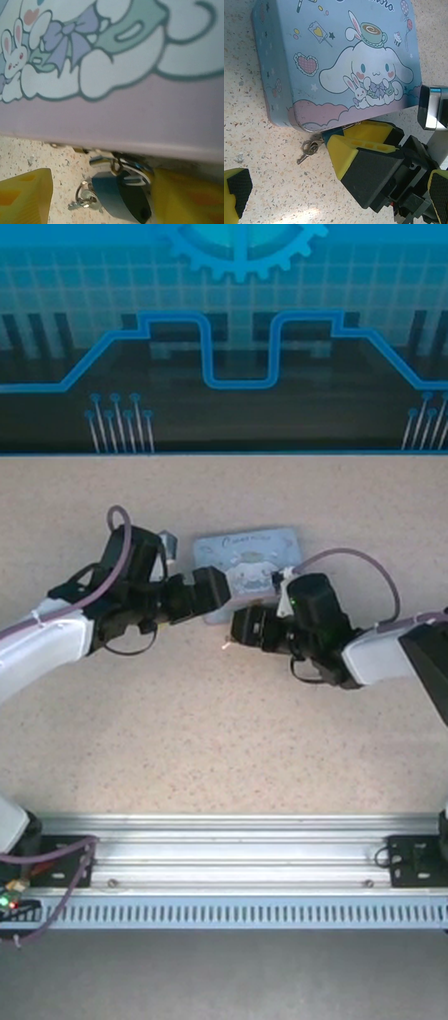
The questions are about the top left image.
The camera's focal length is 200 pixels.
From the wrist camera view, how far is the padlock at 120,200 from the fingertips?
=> About 1.3 cm.
